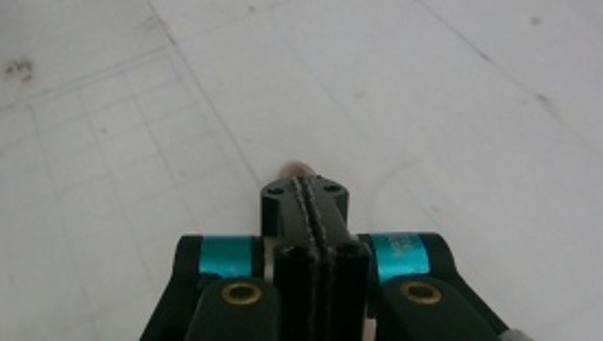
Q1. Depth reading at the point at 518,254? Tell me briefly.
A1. 0.176 m.

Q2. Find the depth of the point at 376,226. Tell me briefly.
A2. Maybe 0.182 m.

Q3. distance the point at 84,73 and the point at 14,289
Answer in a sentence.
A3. It's about 0.117 m.

